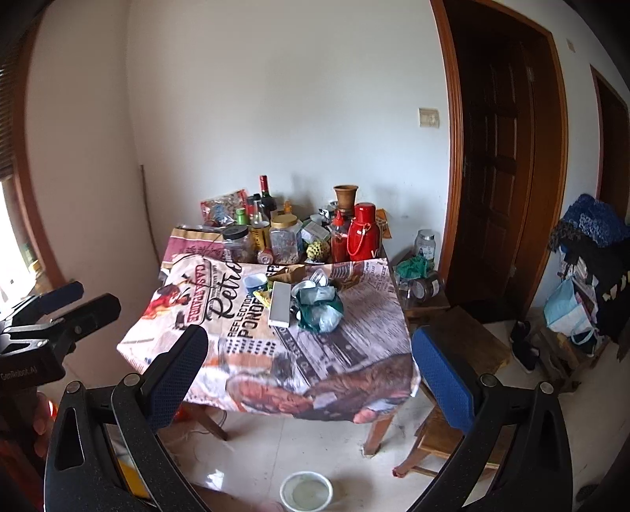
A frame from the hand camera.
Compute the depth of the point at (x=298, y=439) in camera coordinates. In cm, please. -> 87.4cm
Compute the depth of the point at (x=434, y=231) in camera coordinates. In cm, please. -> 102.6cm
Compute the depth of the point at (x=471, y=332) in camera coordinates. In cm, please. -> 75.3cm
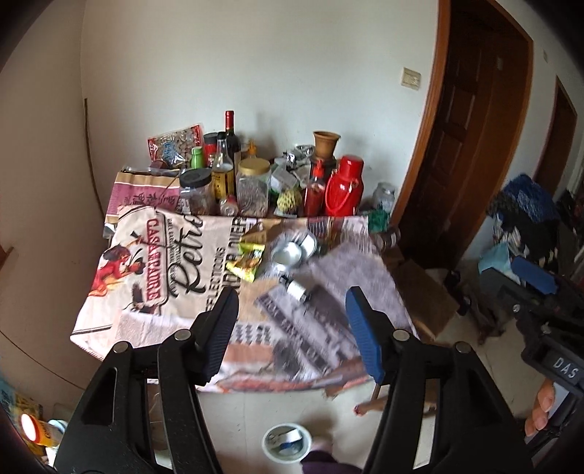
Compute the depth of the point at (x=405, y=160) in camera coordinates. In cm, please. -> 90.3cm
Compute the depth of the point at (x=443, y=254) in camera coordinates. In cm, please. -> 157.8cm
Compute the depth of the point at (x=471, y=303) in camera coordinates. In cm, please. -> 111.9cm
